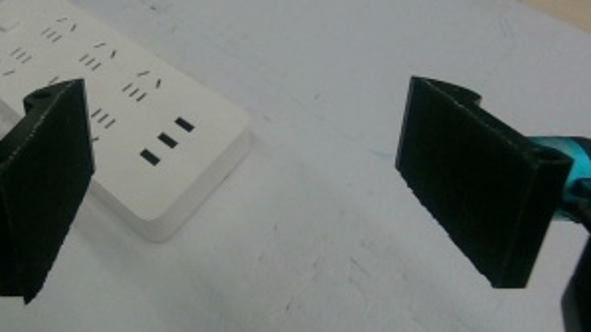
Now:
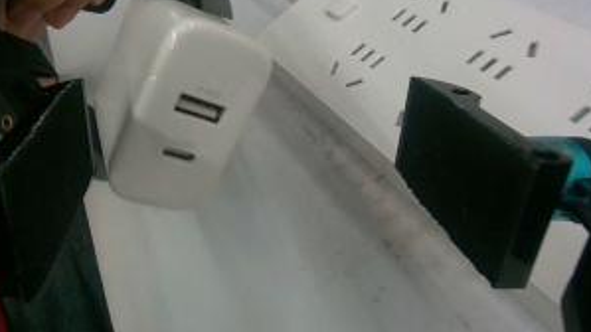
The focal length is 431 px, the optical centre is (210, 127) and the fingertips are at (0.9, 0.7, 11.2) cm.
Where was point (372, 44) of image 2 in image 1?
[24, 48]
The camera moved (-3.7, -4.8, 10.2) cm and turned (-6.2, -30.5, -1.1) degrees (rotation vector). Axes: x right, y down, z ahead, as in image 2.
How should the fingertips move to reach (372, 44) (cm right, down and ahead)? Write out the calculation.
Match in image 1: (24, 48)
Lens distortion: small
Corrected for the turn = (24, 48) rotated by (6.2, 30.5, 1.1) degrees = (265, 4)
Disparity in x = 265 - 372 = -107 px
Pixels from centre = 265 - 210 = 55 px
Depth = (focal length * move right - pixels from centre * move ahead) / disparity = (431 * (-3.7) - 55 * 10.2) / (-107) = (-1594.7 - 561) / (-107) = -2155.7 / (-107) = 20.1 cm
Right of the camera = (x - centre x) * depth / focal length = (372 - 210) * 20.1 / 431 = 7.6 cm
Down from the camera = (y - centre y) * depth / focal length = (44 - 127) * 20.1 / 431 = -3.9 cm
Offset = (right, down, depth) - fingertips = (7.6, -3.9, 20.1) - (0.9, 0.7, 11.2) = (6.7, -4.6, 8.9) cm
Between the fingers? no
